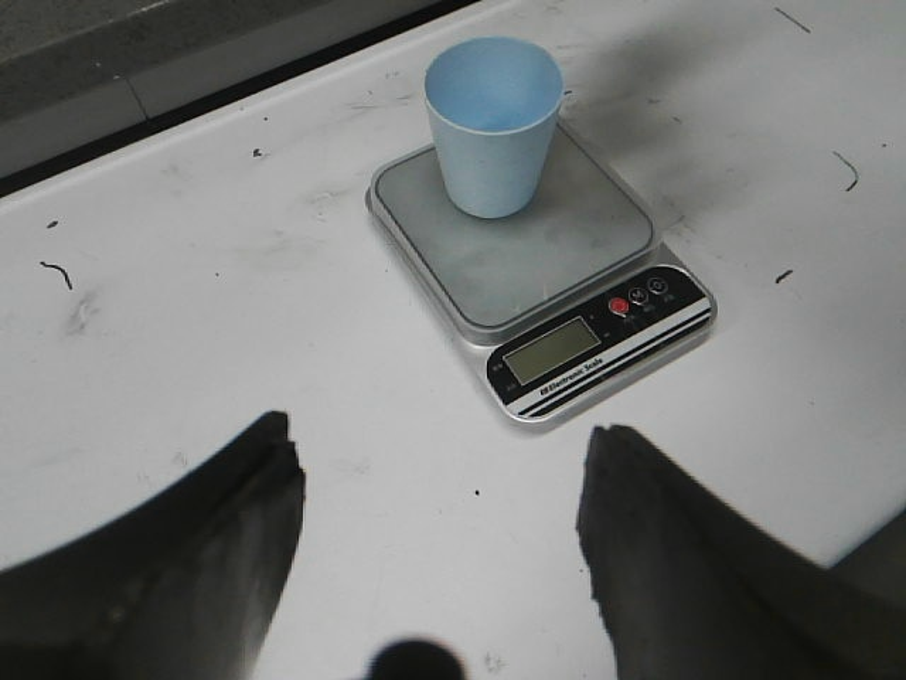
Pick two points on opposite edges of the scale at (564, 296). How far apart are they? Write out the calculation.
Actual span ~ 14.4 cm
Opposite edges: (444, 317), (634, 194)
Span in pixels = sqrt((634 - 444)**2 + (317 - 194)**2) = 226 px
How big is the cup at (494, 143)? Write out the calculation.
Actual span ~ 10.0 cm
Opposite edges: (494, 37), (494, 217)
Span in pixels = 217 - 37 = 180 px
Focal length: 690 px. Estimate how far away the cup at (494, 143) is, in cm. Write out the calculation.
Depth = focal length * actual span / span in pixels = 690 * 10.0 / 180 = 38.3 cm
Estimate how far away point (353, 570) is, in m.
0.355
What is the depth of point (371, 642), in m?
0.337
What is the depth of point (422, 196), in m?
0.435
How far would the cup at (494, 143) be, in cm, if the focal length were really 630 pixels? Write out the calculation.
Depth = focal length * actual span / span in pixels = 630 * 10.0 / 180 = 35.0 cm
